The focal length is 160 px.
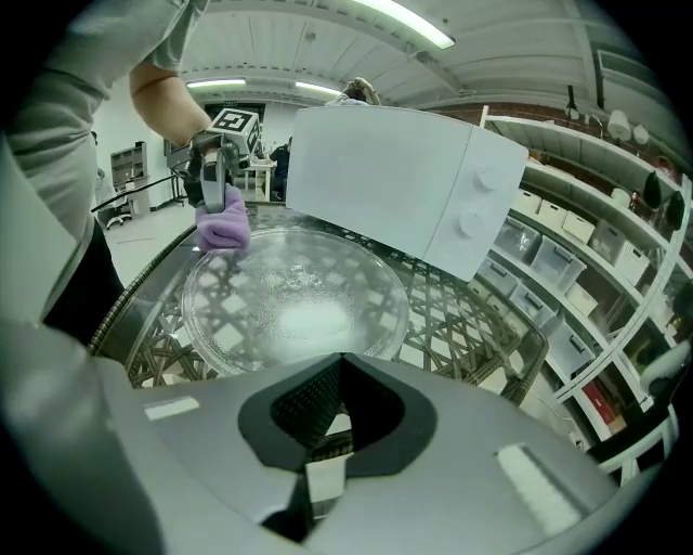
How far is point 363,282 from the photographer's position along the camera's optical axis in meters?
0.23

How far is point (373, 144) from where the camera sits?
0.24 metres

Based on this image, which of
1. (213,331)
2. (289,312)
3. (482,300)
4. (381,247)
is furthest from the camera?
(381,247)

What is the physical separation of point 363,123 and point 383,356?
0.35 m

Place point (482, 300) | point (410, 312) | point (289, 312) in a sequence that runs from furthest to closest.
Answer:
point (482, 300), point (410, 312), point (289, 312)

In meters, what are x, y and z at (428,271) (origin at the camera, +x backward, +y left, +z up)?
(-0.320, -0.173, 0.004)

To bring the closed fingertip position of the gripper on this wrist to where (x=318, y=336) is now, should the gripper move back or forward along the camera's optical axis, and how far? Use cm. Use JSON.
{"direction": "forward", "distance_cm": 4.3}

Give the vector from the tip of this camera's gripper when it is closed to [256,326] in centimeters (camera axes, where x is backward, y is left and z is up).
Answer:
(-3.4, 7.8, 0.2)

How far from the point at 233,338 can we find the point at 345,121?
1.224 ft

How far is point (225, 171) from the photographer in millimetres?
201

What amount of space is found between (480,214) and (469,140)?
0.375 feet

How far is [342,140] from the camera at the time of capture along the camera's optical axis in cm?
25.9

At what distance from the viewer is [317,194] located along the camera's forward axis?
1.098ft

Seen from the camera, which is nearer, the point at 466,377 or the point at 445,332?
the point at 466,377

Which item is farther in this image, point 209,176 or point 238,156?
point 238,156

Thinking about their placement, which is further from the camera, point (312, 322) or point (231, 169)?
point (231, 169)

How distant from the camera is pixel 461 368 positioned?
0.14 m

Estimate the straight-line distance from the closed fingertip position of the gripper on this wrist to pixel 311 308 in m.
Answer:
0.08

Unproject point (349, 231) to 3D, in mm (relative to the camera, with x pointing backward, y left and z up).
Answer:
(-367, -8, 96)

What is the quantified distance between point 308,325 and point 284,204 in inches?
17.33

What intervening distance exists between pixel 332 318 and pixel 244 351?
0.303 feet

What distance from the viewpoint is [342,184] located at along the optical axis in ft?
0.98

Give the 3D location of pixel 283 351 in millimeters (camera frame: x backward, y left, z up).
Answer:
(-128, 54, -67)

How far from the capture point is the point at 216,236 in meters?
0.18

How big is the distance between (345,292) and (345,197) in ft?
0.66

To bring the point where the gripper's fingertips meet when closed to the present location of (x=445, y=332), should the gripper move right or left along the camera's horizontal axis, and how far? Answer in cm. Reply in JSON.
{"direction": "right", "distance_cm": 13.5}

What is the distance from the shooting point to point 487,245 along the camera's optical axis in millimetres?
212
